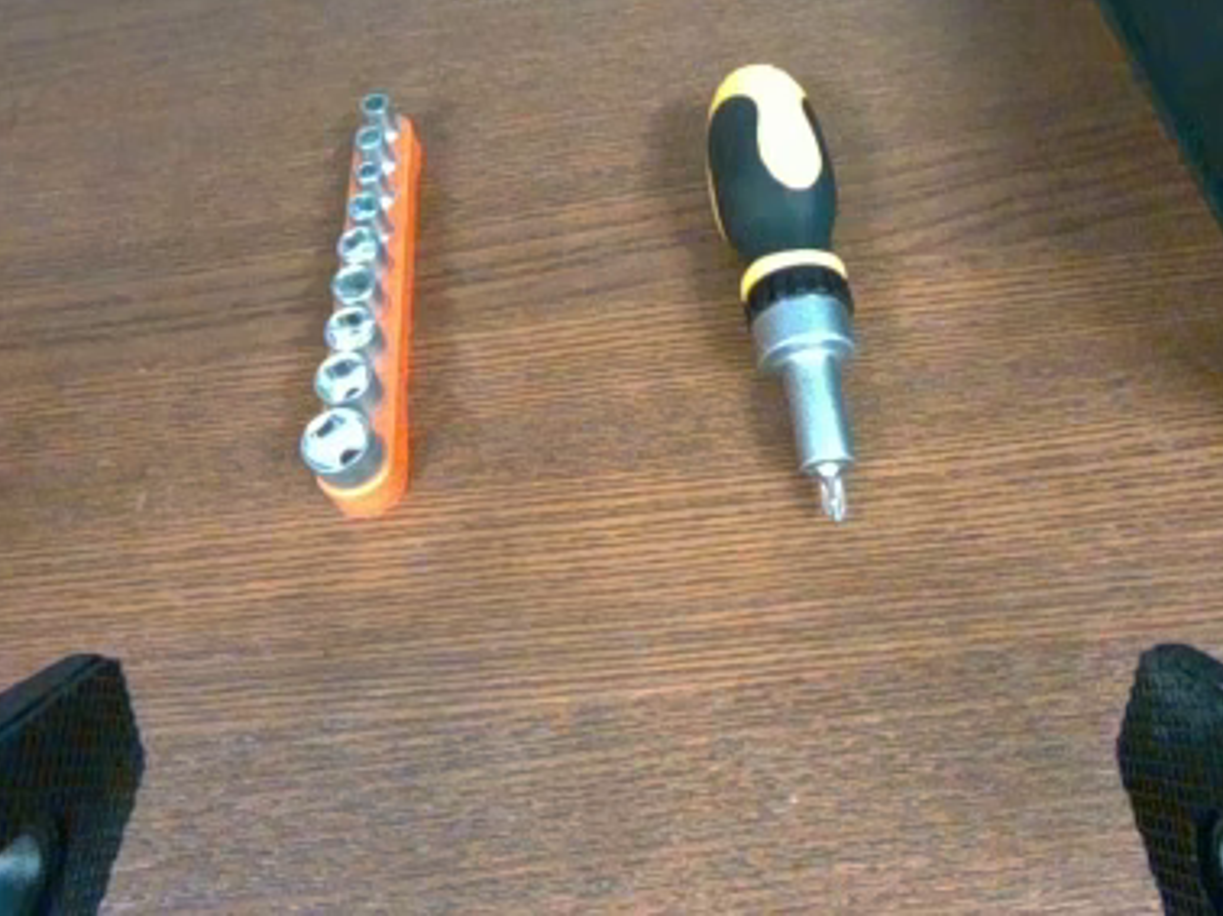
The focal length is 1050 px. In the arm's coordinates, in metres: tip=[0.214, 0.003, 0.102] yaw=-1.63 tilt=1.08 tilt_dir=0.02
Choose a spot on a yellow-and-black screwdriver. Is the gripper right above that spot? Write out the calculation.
Yellow-and-black screwdriver: pixel (768, 153)
Where the gripper would land: (709, 892)
Error right in the picture: about 0.021 m
Error up in the picture: about 0.152 m
Picture right, in the arm's axes = (cos(yaw), sin(yaw)) = (cos(-1.63), sin(-1.63)) = (-0.059, -0.998)
Picture up, in the arm's axes = (-sin(yaw), cos(yaw)) = (0.998, -0.059)
Move = error right * picture right + error up * picture up = 0.021 * (-0.059, -0.998) + 0.152 * (0.998, -0.059) = (0.150, -0.030) m
Target = tip + move = (0.214, 0.003) + (0.150, -0.030) = (0.364, -0.027) m
Length of the move = sqrt(0.150^2 + (-0.030)^2) = 0.153 m
Lined up (within 0.02 m)? 0.153 >= 0.02, so no
